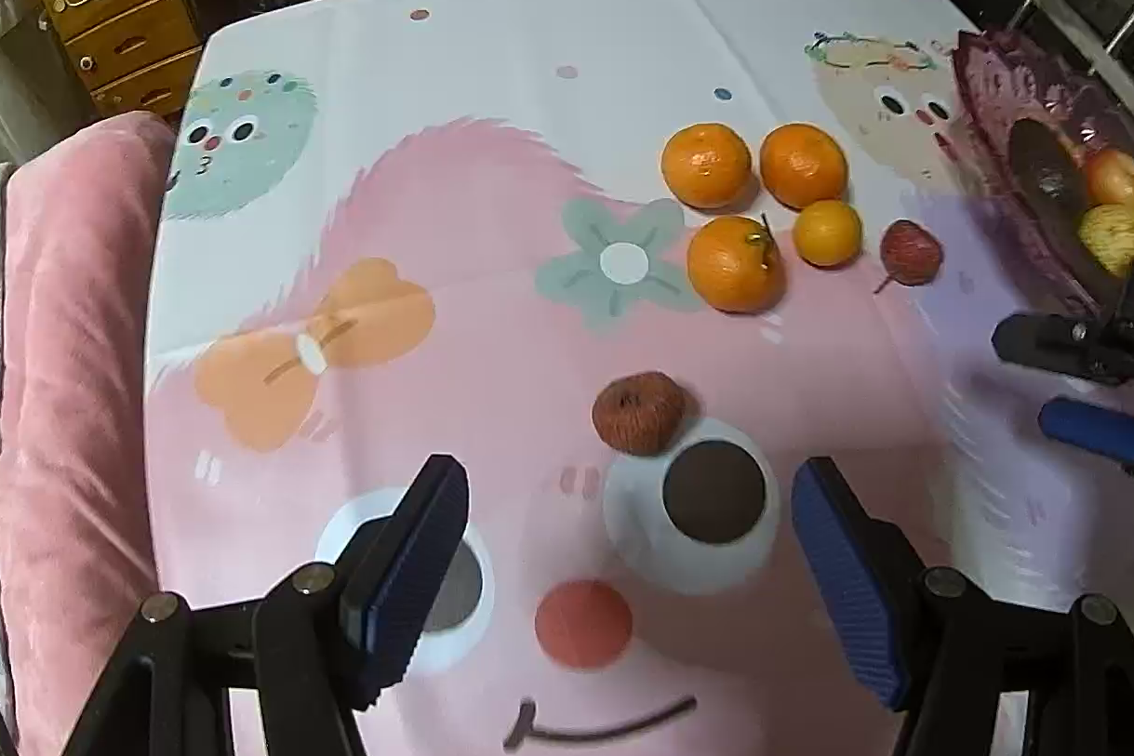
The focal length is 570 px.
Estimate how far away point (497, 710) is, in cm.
16.2
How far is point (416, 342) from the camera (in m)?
0.219
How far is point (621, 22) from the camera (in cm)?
33.2
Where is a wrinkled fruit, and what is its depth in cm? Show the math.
Pixel: (638, 413)
Opposite edges: (610, 447), (671, 378)
Span in the image = √((671 - 610)² + (447 - 378)²) = 92 px
Real span ≈ 3.2 cm
Depth = focal length × real span / span in the image = 570 × 3.2 / 92 = 19.8 cm
